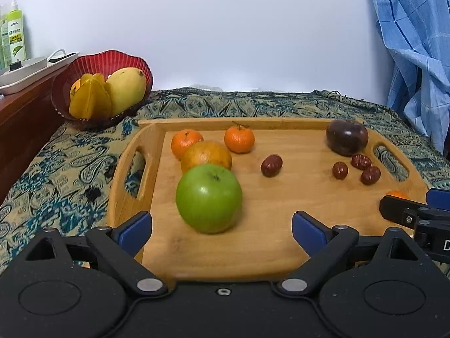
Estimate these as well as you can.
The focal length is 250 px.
direction to move the green apple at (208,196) to reach the red bowl at (104,63), left or right: left
In this photo, the way the wooden tray at (260,247) must go, left or right, to reach the red bowl at (104,63) is left.
The answer for where the wooden tray at (260,247) is vertically in the image relative to the red bowl at (104,63) is down.
toward the wooden tray at (260,247), the camera-relative depth direction for the red bowl at (104,63): closer
toward the green apple, the camera-relative depth direction for the red bowl at (104,63): closer
